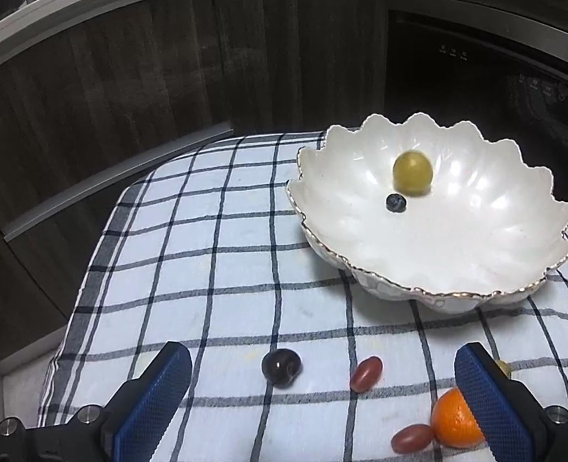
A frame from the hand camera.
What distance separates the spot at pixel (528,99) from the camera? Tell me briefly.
443 millimeters from the camera.

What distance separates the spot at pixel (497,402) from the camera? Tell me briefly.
The depth is 66 millimeters.

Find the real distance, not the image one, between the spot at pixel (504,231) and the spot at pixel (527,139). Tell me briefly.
It's about 325 millimeters.

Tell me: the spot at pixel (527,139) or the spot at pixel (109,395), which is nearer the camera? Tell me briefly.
That's the spot at pixel (109,395).

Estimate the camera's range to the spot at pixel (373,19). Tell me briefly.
Roughly 692 millimeters.

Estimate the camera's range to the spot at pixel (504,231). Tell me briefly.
Depth: 308 millimeters.

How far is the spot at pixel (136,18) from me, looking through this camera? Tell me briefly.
Roughly 480 millimeters from the viewpoint.

